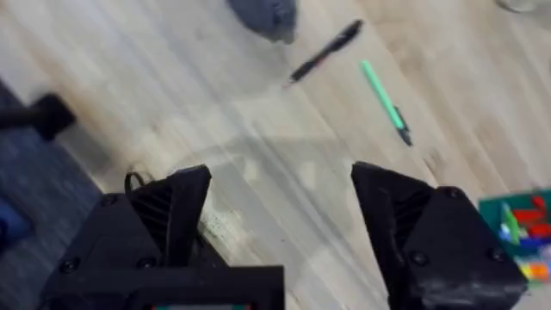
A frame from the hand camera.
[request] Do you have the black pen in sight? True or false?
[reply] True.
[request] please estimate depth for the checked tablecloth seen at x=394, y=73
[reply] I can't find the checked tablecloth in this picture.
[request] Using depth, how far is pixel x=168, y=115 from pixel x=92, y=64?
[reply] The distance is about 0.116 m.
